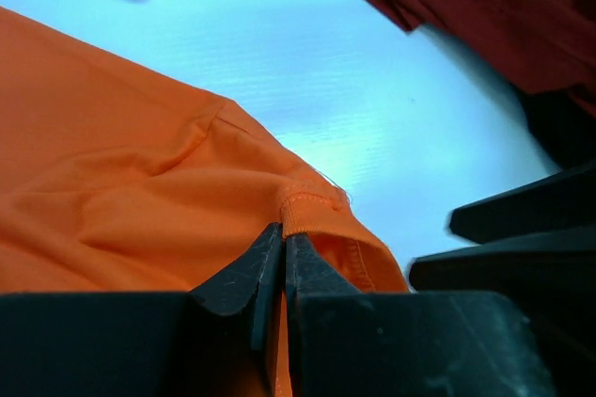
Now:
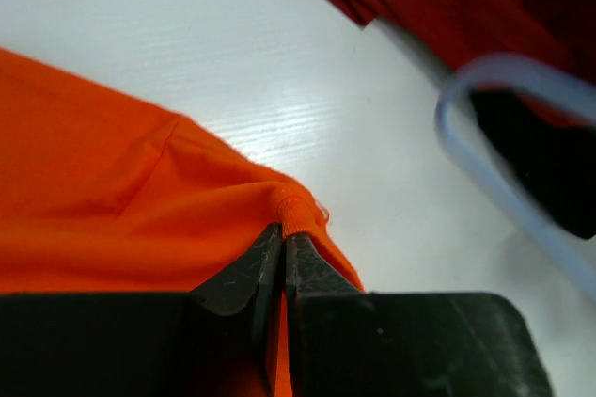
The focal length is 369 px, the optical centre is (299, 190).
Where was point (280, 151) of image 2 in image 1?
[323, 143]
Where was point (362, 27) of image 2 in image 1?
[408, 33]
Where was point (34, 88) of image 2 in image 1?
[112, 77]
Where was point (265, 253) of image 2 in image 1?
on the gripper
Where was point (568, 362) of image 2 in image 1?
out of view
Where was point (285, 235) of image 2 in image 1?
on the gripper
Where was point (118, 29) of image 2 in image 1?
[185, 30]
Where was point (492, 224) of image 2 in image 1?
hidden
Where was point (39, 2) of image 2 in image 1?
[123, 8]
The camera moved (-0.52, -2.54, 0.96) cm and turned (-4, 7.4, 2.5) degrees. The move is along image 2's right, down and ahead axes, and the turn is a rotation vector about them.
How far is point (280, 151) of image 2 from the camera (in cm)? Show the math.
In image 1: (323, 143)
Lens distortion: small
Corrected for the turn = (323, 143) rotated by (4, -7.4, -2.5) degrees = (273, 117)
Shift in y = 117 - 151 = -34 px
Pixels from centre = 117 - 190 = -73 px
Depth = (focal length · move down - pixels from centre · move ahead) / shift = (369 · (-2.54) - (-73) · 0.96) / (-34) = (-937.26 - (-70.08)) / (-34) = -867.18 / (-34) = 25.5 cm
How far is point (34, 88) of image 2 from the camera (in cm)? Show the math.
In image 1: (112, 77)
Lens distortion: small
Corrected for the turn = (112, 77) rotated by (4, -7.4, -2.5) degrees = (36, 48)
Shift in y = 48 - 88 = -40 px
Pixels from centre = 48 - 190 = -142 px
Depth = (focal length · move down - pixels from centre · move ahead) / shift = (369 · (-2.54) - (-142) · 0.96) / (-40) = (-937.26 - (-136.32)) / (-40) = -800.94 / (-40) = 20.0 cm
